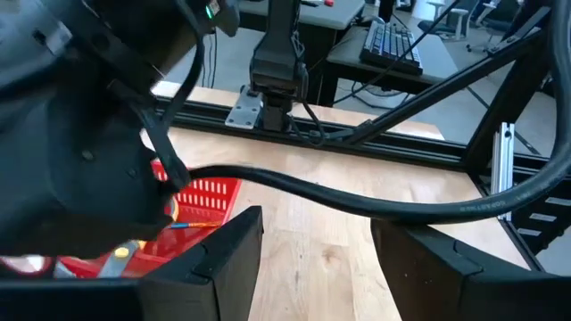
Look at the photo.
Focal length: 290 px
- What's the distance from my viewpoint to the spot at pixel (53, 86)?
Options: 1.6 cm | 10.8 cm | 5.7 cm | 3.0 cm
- 10.8 cm
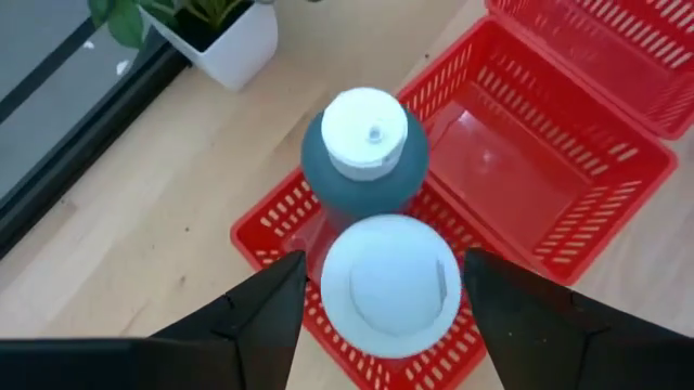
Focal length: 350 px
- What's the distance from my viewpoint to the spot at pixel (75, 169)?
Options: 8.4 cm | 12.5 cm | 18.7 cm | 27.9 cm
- 27.9 cm
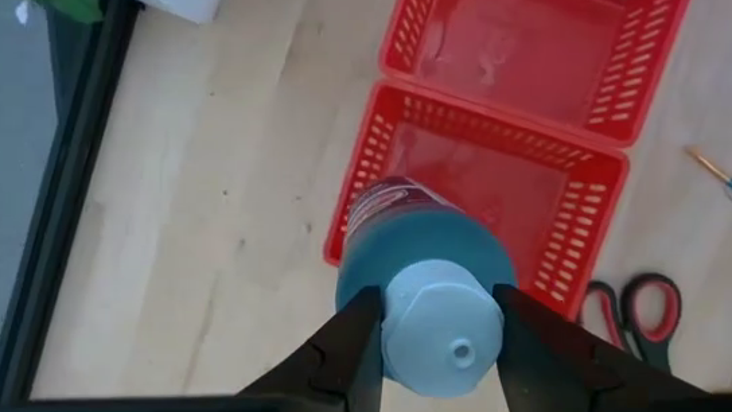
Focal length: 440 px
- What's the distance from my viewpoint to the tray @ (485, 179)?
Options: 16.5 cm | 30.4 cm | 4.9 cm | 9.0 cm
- 30.4 cm
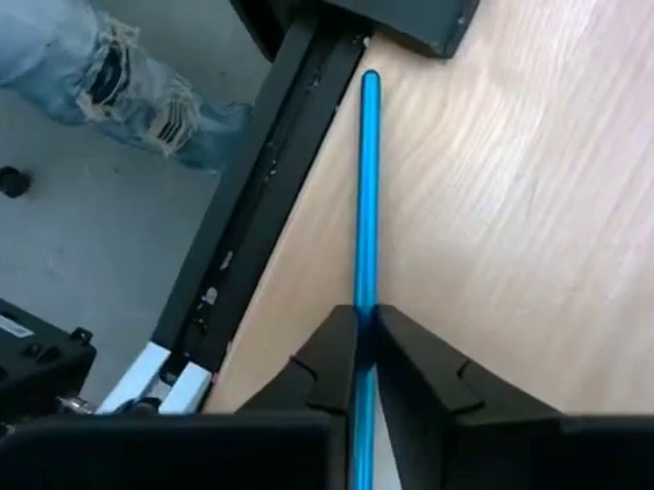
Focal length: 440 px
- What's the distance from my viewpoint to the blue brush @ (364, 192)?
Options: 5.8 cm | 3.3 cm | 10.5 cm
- 10.5 cm
